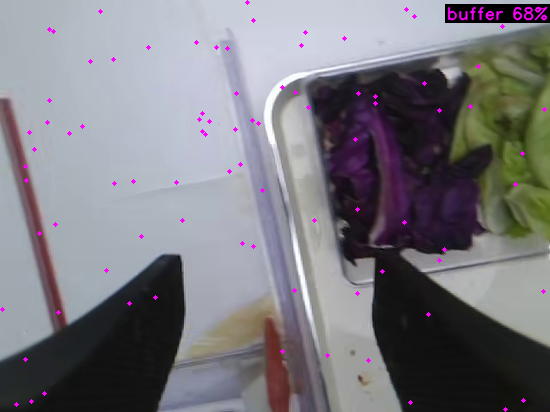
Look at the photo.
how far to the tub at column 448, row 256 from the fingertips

22 centimetres.

